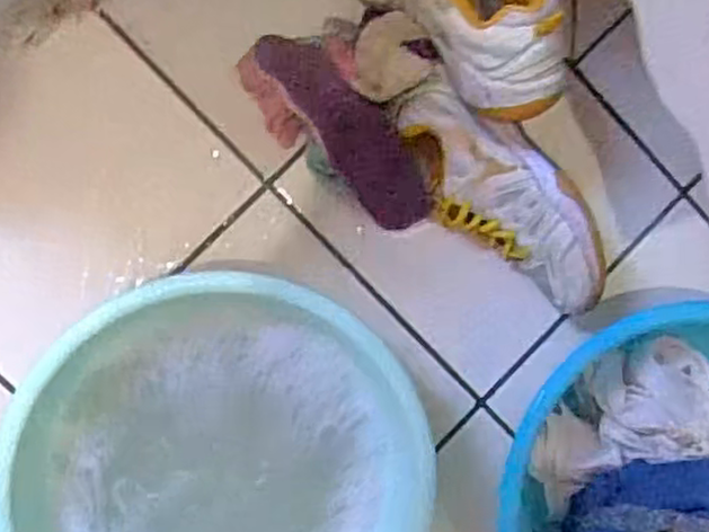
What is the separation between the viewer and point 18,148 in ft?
2.614

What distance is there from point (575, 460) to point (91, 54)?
0.618 meters

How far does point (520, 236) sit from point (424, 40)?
201 millimetres

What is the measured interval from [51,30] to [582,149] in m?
0.546

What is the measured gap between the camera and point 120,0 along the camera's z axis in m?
0.778

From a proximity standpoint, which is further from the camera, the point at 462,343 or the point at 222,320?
the point at 462,343

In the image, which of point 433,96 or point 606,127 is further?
point 606,127

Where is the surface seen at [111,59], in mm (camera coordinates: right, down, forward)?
(-236, -200, 788)

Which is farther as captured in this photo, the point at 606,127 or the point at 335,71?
the point at 606,127

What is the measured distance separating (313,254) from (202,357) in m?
0.151

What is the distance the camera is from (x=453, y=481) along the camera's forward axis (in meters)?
0.961

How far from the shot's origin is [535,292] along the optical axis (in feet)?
2.727

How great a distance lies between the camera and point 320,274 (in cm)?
79.7

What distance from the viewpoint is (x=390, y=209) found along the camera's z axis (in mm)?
789

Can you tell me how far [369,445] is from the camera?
74.3 cm

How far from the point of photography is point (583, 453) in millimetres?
792

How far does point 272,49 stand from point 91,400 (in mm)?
355

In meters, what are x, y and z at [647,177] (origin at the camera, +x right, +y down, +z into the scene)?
(0.302, -0.091, 0.829)

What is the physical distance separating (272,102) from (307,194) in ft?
0.321

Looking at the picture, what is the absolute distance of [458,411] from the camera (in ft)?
2.687

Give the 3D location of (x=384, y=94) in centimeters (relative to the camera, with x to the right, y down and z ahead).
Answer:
(2.7, -14.9, 70.5)
